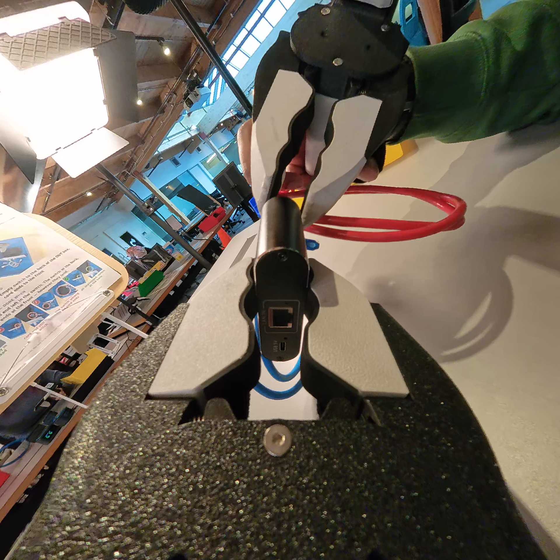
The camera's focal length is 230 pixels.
line length the surface at (145, 303) to the surface at (393, 113): 2.12 m
the surface at (514, 330) depth: 0.14 m
the surface at (60, 326) farther than the surface at (495, 83) by: 0.20 m
more distant: the surface at (393, 234) or the surface at (145, 303): the surface at (145, 303)
estimated depth of the surface at (38, 315): 0.40 m
